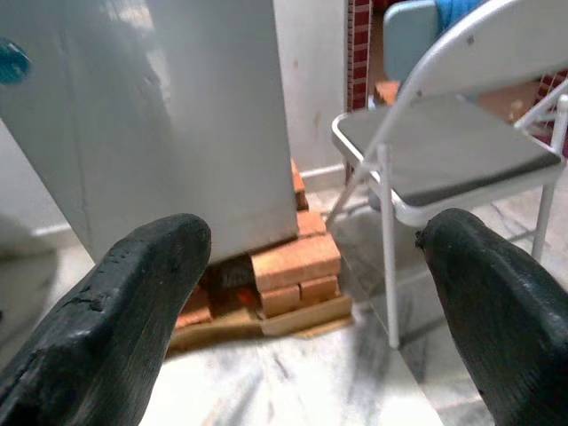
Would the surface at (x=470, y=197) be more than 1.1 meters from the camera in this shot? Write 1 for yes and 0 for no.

0

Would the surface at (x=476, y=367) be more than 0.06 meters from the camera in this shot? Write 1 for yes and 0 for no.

1

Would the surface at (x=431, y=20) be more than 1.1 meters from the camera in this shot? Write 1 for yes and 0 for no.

0

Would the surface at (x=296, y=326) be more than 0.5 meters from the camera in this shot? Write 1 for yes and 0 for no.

1

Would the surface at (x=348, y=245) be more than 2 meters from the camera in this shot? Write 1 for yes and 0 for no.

0

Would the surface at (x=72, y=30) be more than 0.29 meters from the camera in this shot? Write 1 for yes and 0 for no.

1

